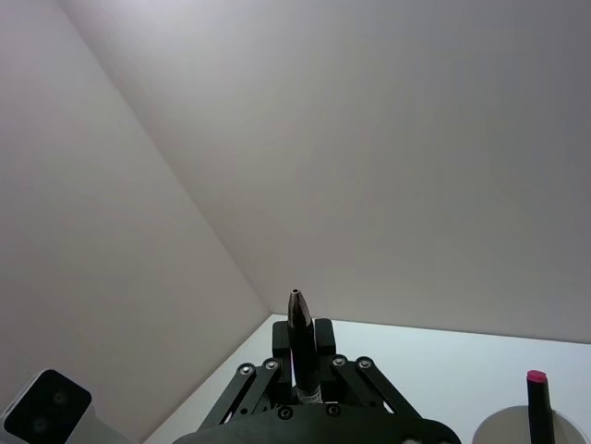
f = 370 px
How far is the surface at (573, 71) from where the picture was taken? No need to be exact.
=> 0.32m
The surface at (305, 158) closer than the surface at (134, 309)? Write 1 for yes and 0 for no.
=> 1
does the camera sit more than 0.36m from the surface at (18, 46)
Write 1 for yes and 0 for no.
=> 1
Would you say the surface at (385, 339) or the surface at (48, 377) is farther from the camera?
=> the surface at (385, 339)
